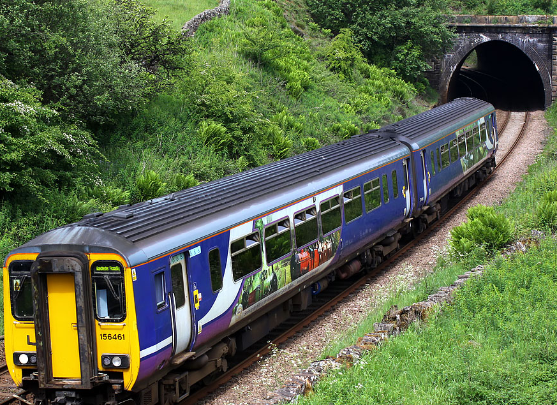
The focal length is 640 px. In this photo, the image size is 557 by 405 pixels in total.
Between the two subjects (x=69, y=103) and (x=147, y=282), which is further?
(x=69, y=103)

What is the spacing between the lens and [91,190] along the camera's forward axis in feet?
59.3

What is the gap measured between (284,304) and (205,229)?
12.6 ft

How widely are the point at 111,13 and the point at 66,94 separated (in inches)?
228

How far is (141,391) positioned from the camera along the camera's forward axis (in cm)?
925

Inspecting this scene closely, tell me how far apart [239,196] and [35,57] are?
8784 mm

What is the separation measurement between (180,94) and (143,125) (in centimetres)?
231

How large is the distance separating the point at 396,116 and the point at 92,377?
29.6 meters

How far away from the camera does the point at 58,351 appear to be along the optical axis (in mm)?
8791

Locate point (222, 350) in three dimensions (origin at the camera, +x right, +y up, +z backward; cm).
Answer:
(-97, -256, -1096)

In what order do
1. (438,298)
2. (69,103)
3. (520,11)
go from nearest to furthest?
(438,298)
(69,103)
(520,11)

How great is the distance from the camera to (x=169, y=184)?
2009cm

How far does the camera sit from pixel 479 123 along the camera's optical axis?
25.5m

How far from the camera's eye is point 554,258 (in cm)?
1298

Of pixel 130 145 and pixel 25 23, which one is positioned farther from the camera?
pixel 130 145

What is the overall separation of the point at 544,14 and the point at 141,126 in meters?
41.5

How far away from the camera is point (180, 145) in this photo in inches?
881

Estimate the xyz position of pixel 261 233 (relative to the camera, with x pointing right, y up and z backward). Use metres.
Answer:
(-0.32, -0.56, -11.73)

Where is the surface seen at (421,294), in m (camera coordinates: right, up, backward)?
(2.97, -1.91, -13.34)

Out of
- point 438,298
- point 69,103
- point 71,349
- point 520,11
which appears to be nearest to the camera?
point 71,349

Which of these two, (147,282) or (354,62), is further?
(354,62)

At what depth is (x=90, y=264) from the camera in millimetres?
8759

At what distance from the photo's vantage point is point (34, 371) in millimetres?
8994
